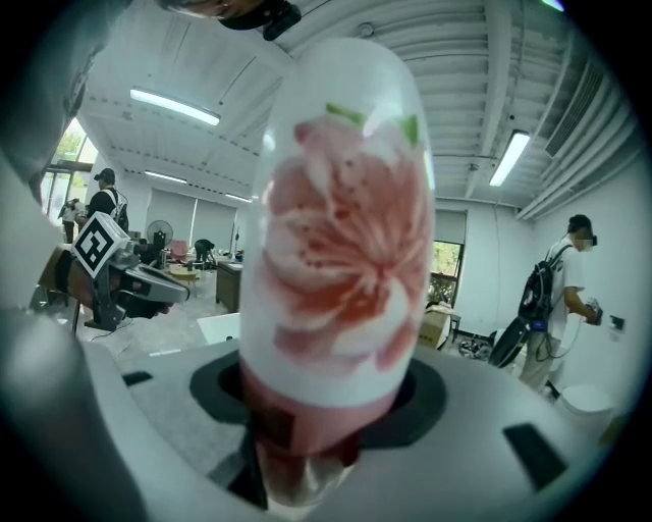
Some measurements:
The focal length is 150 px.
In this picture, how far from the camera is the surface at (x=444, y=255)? I'd say 278.4 centimetres.
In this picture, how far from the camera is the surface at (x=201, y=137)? I'd say 173.2 centimetres.
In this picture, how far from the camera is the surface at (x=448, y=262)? I'd say 273.3 centimetres.
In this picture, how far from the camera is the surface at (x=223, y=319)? I'd say 99.1 centimetres.
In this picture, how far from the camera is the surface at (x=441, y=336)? I'd say 163.0 centimetres.
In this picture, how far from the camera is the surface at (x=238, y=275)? I'd say 191.9 centimetres.
